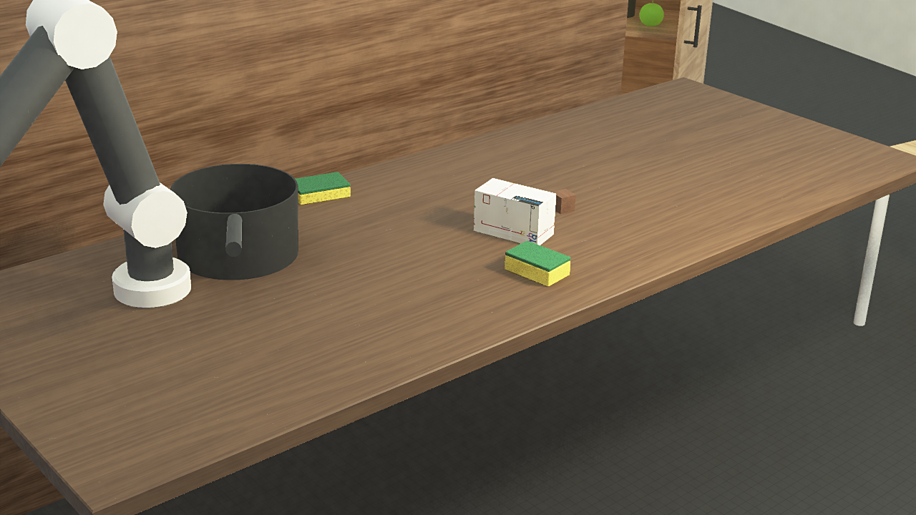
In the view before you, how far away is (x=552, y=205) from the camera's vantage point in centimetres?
211.6

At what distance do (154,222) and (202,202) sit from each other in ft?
0.86

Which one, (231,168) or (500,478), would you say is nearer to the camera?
(231,168)

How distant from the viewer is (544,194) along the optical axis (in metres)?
2.11

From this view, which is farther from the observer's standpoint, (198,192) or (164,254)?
(198,192)

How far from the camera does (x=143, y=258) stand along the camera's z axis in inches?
73.81

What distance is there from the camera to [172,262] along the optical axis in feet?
6.29

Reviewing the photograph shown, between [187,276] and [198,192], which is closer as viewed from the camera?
[187,276]

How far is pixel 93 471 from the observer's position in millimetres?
1527

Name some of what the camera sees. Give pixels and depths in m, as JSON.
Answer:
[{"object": "box", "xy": [514, 212], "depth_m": 2.100}, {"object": "sponge", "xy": [537, 263], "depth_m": 1.980}]

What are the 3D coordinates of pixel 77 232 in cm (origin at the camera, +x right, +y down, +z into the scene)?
(-68.3, -4.4, 228.1)

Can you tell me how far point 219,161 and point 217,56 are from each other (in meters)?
0.20

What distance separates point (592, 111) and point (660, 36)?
1.00 meters

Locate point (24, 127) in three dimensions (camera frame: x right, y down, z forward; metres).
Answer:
(-0.558, -0.167, 1.636)

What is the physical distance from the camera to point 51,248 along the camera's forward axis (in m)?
2.26

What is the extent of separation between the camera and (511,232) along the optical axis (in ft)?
6.95

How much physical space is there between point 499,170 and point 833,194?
0.62 meters

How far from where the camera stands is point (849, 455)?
2656mm
